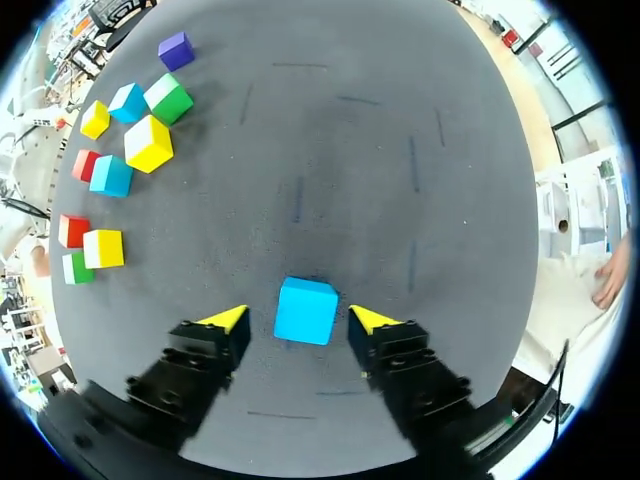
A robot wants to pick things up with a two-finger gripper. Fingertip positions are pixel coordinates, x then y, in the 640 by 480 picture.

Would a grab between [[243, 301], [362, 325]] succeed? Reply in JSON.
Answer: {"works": true}

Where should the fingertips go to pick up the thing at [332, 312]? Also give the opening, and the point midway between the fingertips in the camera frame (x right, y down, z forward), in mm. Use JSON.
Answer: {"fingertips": [[264, 295], [347, 310]], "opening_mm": 51, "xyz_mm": [0, 43, 123]}

